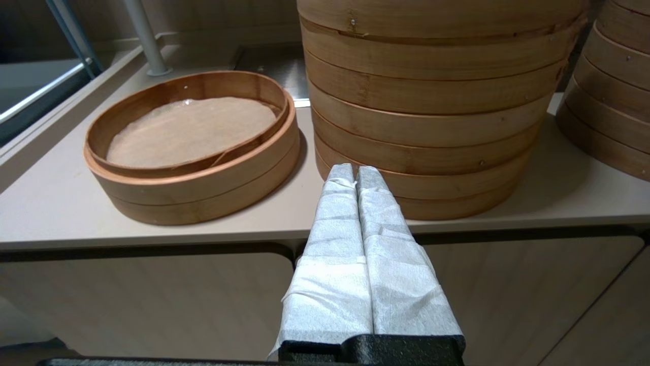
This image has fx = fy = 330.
Relative to the camera, pixel 571,255 sits at a depth of 39.0 centimetres.
Relative to the camera, the shallow tray seen at 193,147 sits at a depth of 44.7 centimetres.
Relative to the camera, pixel 607,50 sits at a depth of 37.3 centimetres.
Relative to the camera, pixel 542,96 sits at a depth of 29.6 centimetres.
Relative to the camera, pixel 58,230 sits at a depth of 39.9 centimetres.
Relative to the camera, pixel 199,19 sits at a depth of 88.0 centimetres.
The estimated distance from the shallow tray seen at 193,147 to pixel 571,255 is 49.5 centimetres.
